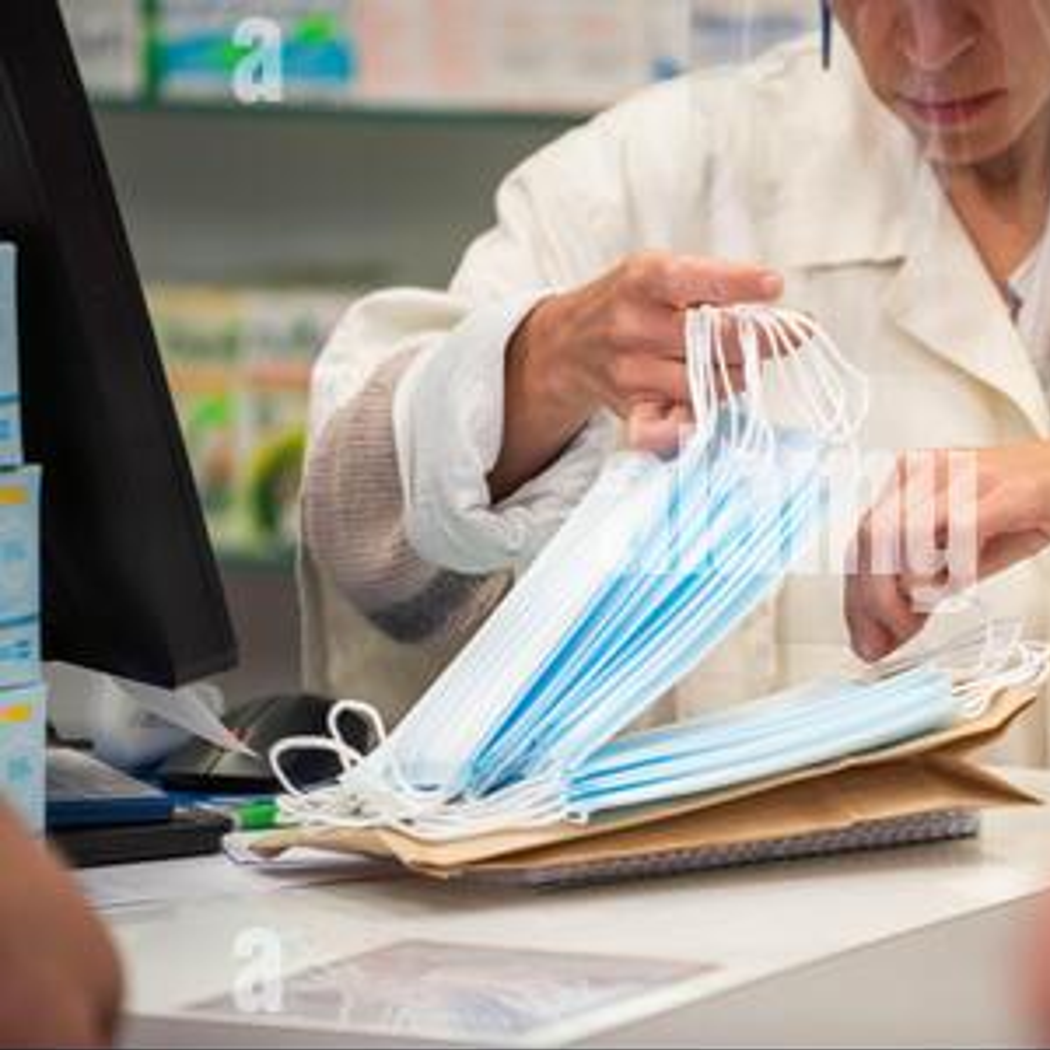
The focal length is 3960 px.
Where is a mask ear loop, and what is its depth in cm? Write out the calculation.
Location: (698, 372)
Endpoints: (694, 309), (705, 439)
Size in pixels = sqrt((705 - 694)**2 + (439 - 309)**2) = 130 px
True size ~ 5.1 cm
Distance from the camera = focal length * true size / size in pixels = 3960 * 5.1 / 130 = 155.4 cm
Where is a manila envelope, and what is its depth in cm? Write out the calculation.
Location: (722, 810)
Endpoints: (260, 852), (1030, 796)
Size in pixels = sqrt((1030 - 260)**2 + (852 - 796)**2) = 772 px
True size ~ 27.6 cm
Distance from the camera = focal length * true size / size in pixels = 3960 * 27.6 / 772 = 141.6 cm
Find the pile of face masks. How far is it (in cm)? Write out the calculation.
Location: (652, 624)
Endpoints: (295, 820), (862, 414)
Size in pixels = sqrt((862 - 295)**2 + (820 - 414)**2) = 697 px
True size ~ 25.3 cm
Distance from the camera = focal length * true size / size in pixels = 3960 * 25.3 / 697 = 143.7 cm
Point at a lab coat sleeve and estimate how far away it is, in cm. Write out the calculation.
Location: (456, 397)
Endpoints: (358, 607), (645, 96)
Size in pixels = sqrt((645 - 358)**2 + (607 - 96)**2) = 586 px
True size ~ 27.0 cm
Distance from the camera = focal length * true size / size in pixels = 3960 * 27.0 / 586 = 182.5 cm
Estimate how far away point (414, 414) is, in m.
1.786
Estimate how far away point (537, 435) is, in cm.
174.7
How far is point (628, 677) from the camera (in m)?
1.430
